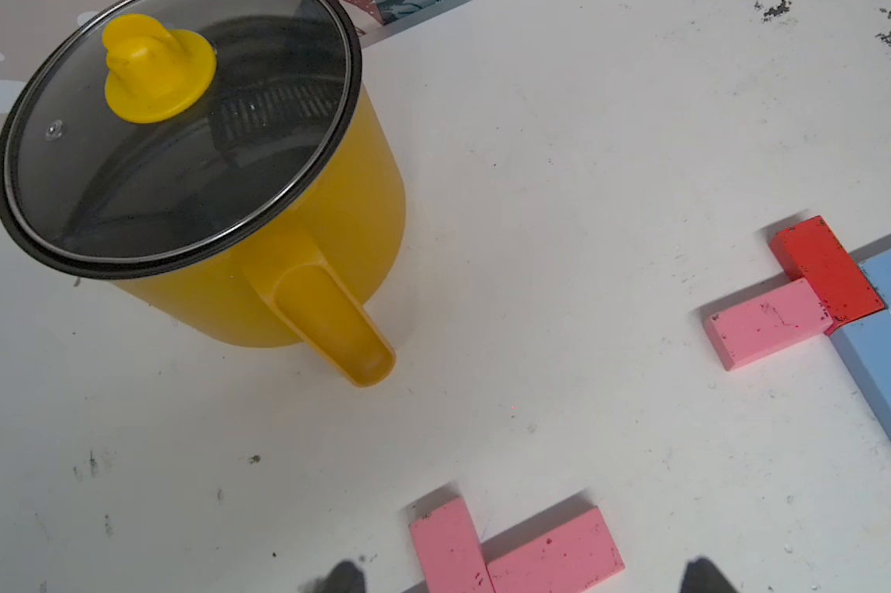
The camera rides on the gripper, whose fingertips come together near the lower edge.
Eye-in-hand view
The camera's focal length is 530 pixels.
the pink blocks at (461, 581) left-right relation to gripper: left
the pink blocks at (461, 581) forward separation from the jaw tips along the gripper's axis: 10 cm
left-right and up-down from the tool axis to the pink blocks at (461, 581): left 3 cm / down 14 cm
